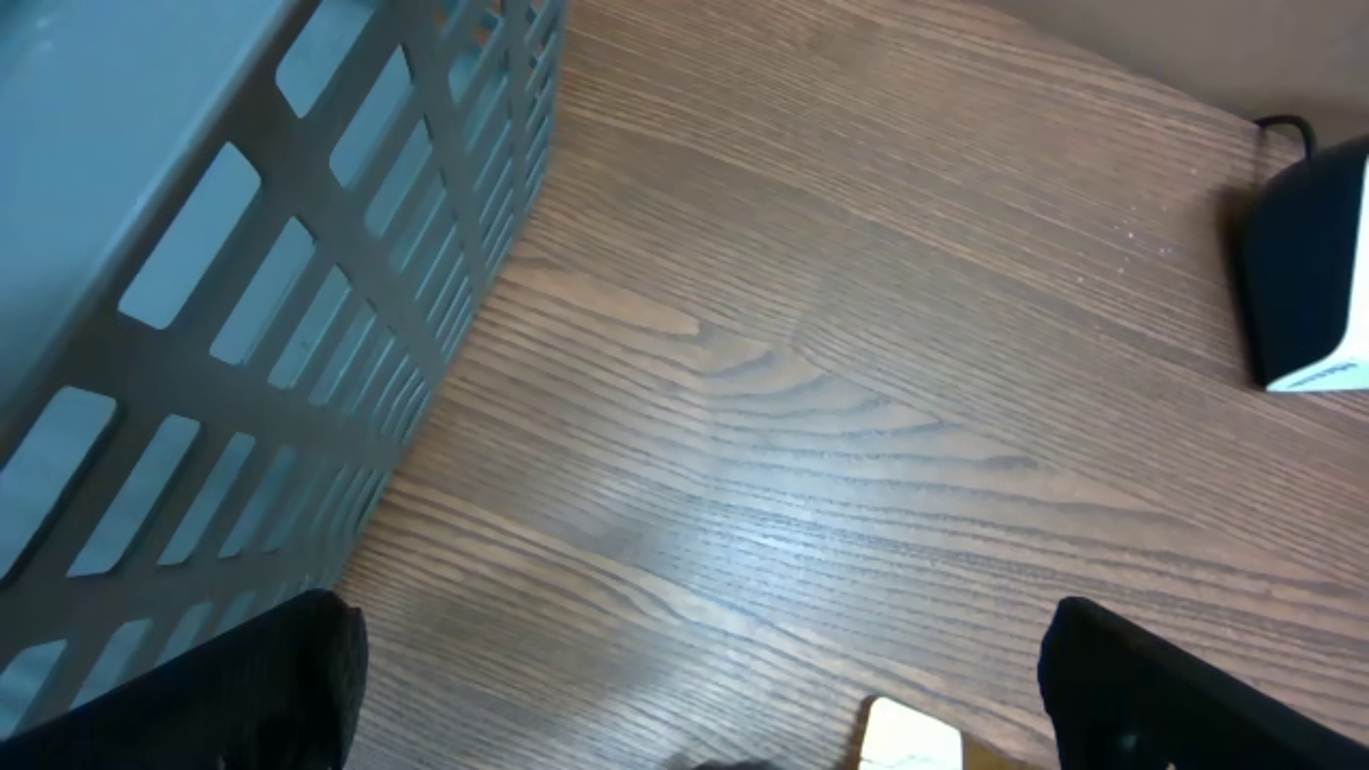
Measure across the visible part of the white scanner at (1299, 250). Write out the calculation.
Physical span ≈ 12.1 cm
Endpoints: (1299, 161), (1299, 392)
Span in the image = 392 − 161 = 231 px
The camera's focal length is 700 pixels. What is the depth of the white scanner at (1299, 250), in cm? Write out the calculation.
Depth = focal length × physical span ÷ span in the image = 700 × 12.1 ÷ 231 = 36.7 cm
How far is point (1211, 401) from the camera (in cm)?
37.8
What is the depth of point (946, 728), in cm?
31.3
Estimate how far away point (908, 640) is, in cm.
32.8
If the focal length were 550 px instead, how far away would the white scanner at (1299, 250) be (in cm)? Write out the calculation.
Depth = focal length × physical span ÷ span in the image = 550 × 12.1 ÷ 231 = 28.8 cm
